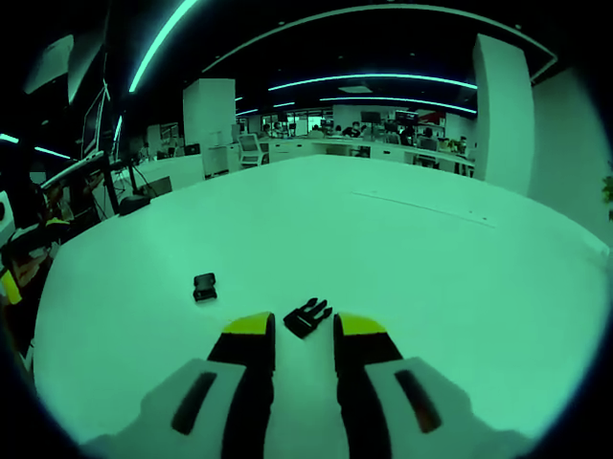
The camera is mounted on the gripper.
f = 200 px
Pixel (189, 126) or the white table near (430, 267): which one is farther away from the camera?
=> pixel (189, 126)
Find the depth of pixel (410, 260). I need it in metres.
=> 0.18
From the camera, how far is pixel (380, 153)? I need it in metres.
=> 2.17
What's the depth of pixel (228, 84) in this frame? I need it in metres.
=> 3.86
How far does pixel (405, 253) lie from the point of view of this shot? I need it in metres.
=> 0.20
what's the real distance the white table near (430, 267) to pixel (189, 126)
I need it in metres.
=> 5.55
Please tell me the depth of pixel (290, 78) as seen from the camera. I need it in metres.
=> 4.30
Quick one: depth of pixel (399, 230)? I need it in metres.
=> 0.24
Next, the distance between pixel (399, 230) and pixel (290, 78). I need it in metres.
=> 5.77
